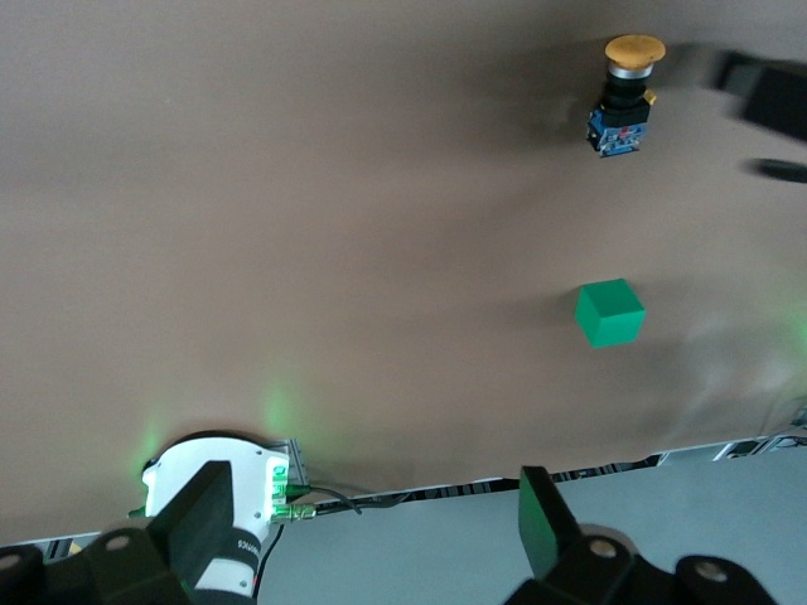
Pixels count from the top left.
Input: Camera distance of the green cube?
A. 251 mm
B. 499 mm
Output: B
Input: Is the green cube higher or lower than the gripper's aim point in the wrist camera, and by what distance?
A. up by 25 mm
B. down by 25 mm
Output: A
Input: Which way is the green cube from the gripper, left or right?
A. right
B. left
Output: A
